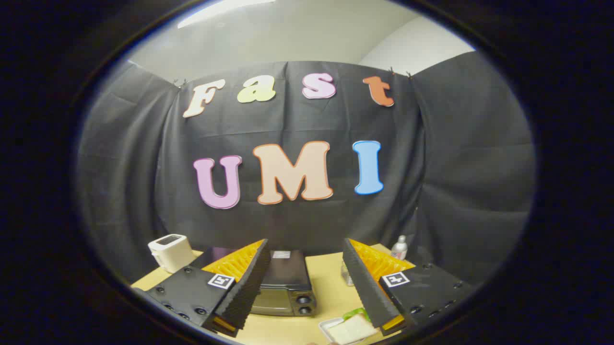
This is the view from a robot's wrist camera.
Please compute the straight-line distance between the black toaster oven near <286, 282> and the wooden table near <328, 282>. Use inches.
about 11.5 inches
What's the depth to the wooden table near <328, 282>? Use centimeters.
about 46.8 centimeters
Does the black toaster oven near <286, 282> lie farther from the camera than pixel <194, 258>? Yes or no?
no
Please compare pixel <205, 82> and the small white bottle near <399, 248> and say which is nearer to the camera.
the small white bottle near <399, 248>
